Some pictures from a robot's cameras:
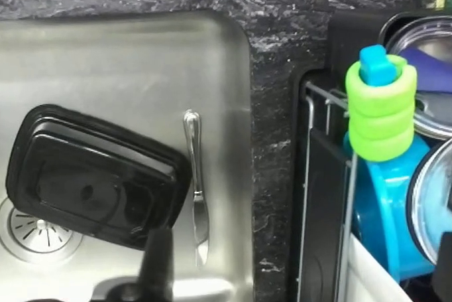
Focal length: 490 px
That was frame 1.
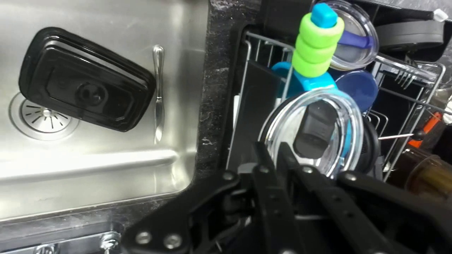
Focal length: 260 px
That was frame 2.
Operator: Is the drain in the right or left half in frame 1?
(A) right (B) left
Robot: B
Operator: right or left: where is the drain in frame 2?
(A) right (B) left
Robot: B
